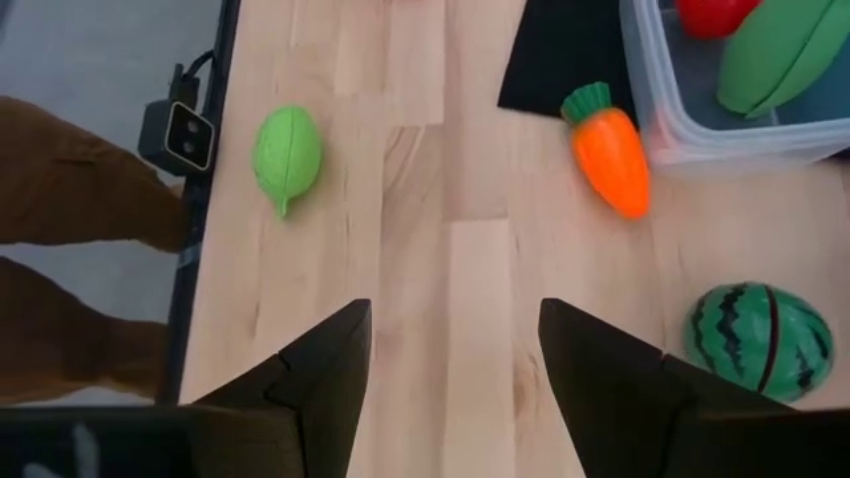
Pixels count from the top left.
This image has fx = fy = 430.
Q: Which side of the toy carrot, left or right from the camera's view, is farther from the watermelon ball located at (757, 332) for a hand to reach in?
A: left
Q: Would you need to subtract from the watermelon ball's x-coordinate to reach the centre's x?
A: yes
Q: If this image were displayed mirrored, would the toy carrot show up on the left or right half?
A: left
